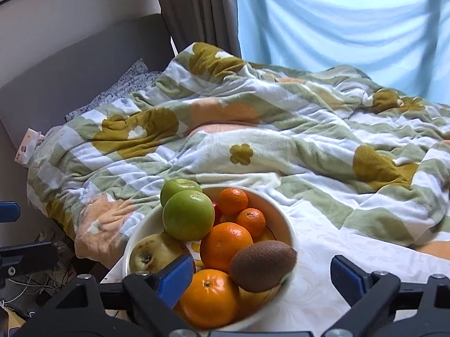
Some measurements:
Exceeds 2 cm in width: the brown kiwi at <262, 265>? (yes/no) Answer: Yes
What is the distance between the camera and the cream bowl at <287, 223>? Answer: 28.3 cm
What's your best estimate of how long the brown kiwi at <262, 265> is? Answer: 6.2 cm
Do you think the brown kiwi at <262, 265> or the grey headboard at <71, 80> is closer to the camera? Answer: The brown kiwi
